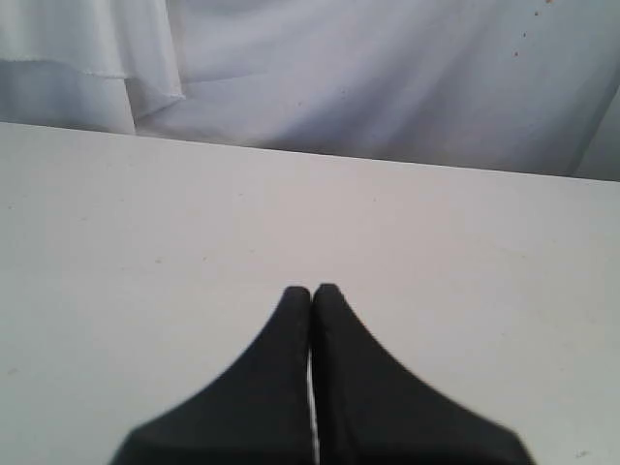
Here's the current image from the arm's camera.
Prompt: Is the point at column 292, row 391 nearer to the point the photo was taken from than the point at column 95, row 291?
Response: Yes

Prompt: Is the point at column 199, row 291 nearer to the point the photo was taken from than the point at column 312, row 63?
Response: Yes

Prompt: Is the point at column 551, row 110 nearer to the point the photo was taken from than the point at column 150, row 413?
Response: No

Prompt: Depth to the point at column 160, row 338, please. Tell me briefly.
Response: 0.371 m.

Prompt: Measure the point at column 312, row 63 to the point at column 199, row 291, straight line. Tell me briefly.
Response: Straight line: 0.499 m.

